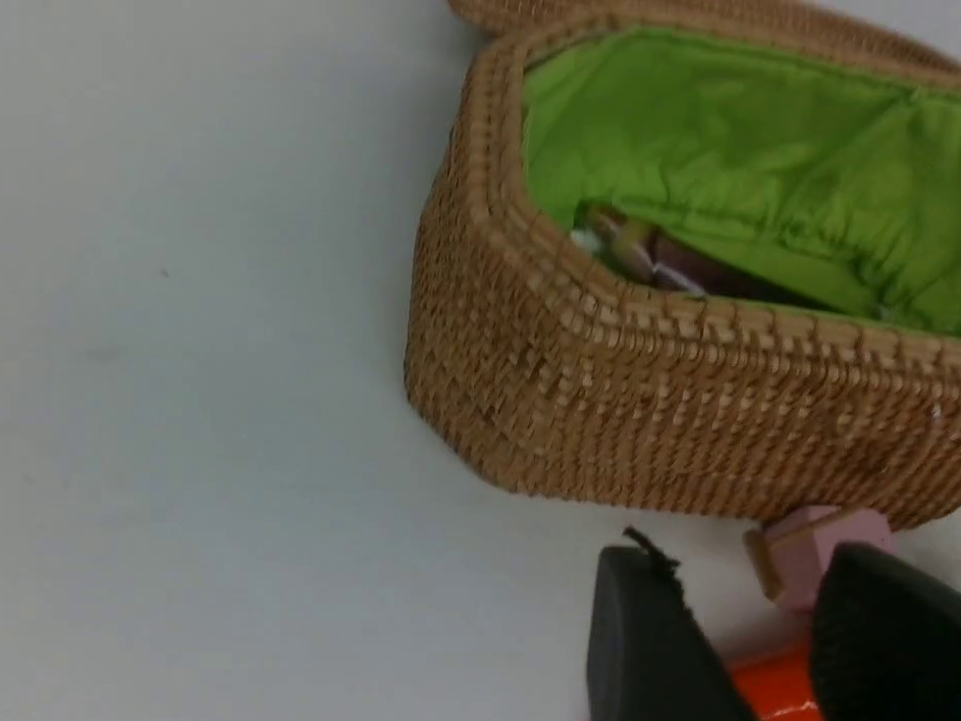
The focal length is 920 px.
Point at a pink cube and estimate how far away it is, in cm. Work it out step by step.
Pixel: (801, 552)
Endpoints: (777, 576), (873, 510)
Apparent size = sqrt((873 - 777)^2 + (576 - 510)^2) = 116 px
True size ≈ 4.7 cm
Distance from the camera = focal length * true size / apparent size = 920 * 4.7 / 116 = 37.3 cm
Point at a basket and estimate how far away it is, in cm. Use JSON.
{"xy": [616, 394], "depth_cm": 31.7}
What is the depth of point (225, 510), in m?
0.36
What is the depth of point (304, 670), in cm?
33.6
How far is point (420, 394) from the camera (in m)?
0.40
